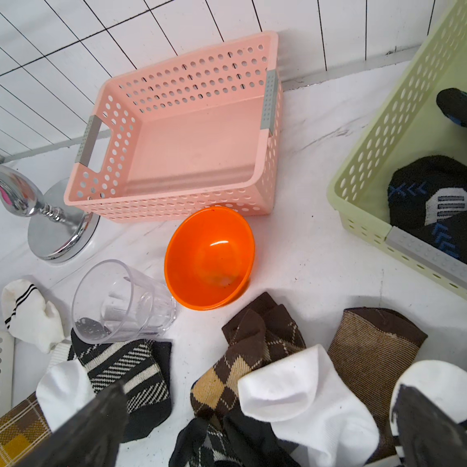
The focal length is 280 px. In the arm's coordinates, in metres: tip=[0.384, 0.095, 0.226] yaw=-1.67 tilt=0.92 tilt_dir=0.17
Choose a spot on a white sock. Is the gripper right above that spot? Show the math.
White sock: pixel (296, 395)
Going straight down, the gripper lands at: (321, 387)
Offset right in the picture ~ -0.022 m
Offset up in the picture ~ -0.005 m
Picture right, in the arm's axes = (cos(yaw), sin(yaw)) = (cos(-1.67), sin(-1.67)) = (-0.099, -0.995)
Picture up, in the arm's axes = (-sin(yaw), cos(yaw)) = (0.995, -0.099)
Move = offset right * picture right + offset up * picture up = -0.022 * (-0.099, -0.995) + (-0.005) * (0.995, -0.099) = (-0.003, 0.022) m
Target = tip + move = (0.384, 0.095) + (-0.003, 0.022) = (0.381, 0.117) m
Distance to move = sqrt((-0.003)**2 + 0.022**2) = 0.022 m
Lined up (within 0.02 m)? 0.022 >= 0.02, so no
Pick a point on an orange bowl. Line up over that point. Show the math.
Orange bowl: pixel (209, 260)
Going straight down, the gripper lands at: (321, 387)
Offset right in the picture ~ -0.133 m
Offset up in the picture ~ 0.131 m
Picture right, in the arm's axes = (cos(yaw), sin(yaw)) = (cos(-1.67), sin(-1.67)) = (-0.099, -0.995)
Picture up, in the arm's axes = (-sin(yaw), cos(yaw)) = (0.995, -0.099)
Move = offset right * picture right + offset up * picture up = -0.133 * (-0.099, -0.995) + 0.131 * (0.995, -0.099) = (0.144, 0.119) m
Target = tip + move = (0.384, 0.095) + (0.144, 0.119) = (0.528, 0.214) m
Distance to move = sqrt(0.144**2 + 0.119**2) = 0.187 m
Already lined up (within 0.02 m)? 0.187 >= 0.02, so no
